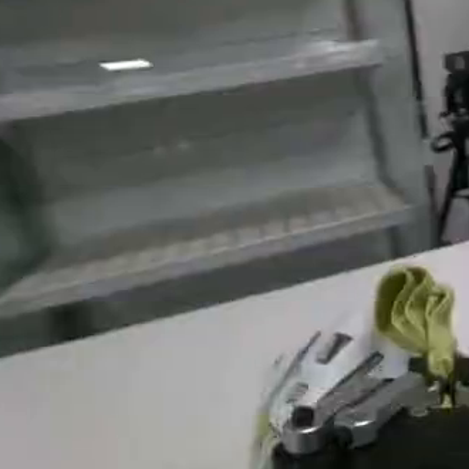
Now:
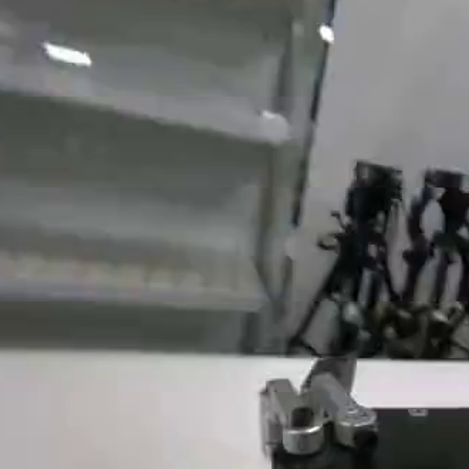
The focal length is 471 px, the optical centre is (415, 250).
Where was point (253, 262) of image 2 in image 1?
[382, 182]
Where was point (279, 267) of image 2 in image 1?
[420, 176]
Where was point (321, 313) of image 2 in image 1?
[455, 210]
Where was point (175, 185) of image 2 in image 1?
[293, 137]
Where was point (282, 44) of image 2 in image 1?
out of view
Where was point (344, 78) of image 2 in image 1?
out of view
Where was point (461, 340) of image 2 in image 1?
out of view
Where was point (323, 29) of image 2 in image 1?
out of view
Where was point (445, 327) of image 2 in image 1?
out of view
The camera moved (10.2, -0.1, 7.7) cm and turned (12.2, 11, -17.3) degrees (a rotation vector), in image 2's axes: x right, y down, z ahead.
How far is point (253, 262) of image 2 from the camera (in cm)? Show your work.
Same point in image 1: (382, 182)
Lens distortion: small
Without the rotation = (382, 182) rotated by (-12.2, -11, 17.3) degrees = (298, 260)
Parallax in x = 298 - 253 = 45 px
Pixels from centre = 298 - 415 = -117 px
Depth = (focal length * move right - pixels from centre * move ahead) / parallax = (471 * 10.2 - (-117) * 7.7) / 45 = (4804.2 - (-900.9)) / 45 = 5705.1 / 45 = 126.8 cm
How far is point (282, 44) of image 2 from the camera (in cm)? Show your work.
Same point in image 1: out of view, so can't triangulate
Depth: about 127.9 cm
